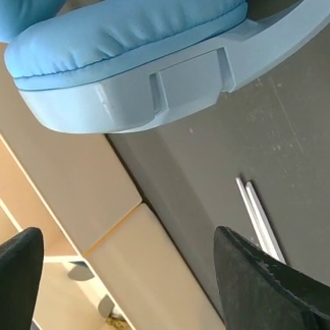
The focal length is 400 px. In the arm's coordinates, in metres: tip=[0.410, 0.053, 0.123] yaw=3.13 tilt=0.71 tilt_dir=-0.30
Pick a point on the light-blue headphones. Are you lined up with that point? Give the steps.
Light-blue headphones: pixel (127, 44)
Where the gripper would land if lowered vertically: (257, 120)
Error right in the image ≈ -0.016 m
Error up in the image ≈ 0.062 m
Image right, in the arm's axes = (cos(yaw), sin(yaw)) = (cos(3.13), sin(3.13)) = (-1.000, 0.012)
Image up, in the arm's axes = (-sin(yaw), cos(yaw)) = (-0.012, -1.000)
Move = error right · image right + error up · image up = -0.016 · (-1.000, 0.012) + 0.062 · (-0.012, -1.000) = (0.015, -0.062) m
Target = tip + move = (0.410, 0.053) + (0.015, -0.062) = (0.425, -0.009) m
Length of the move = √(0.015² + (-0.062)²) = 0.064 m
Lined up (within 0.02 m)? 0.064 ≥ 0.02, so no
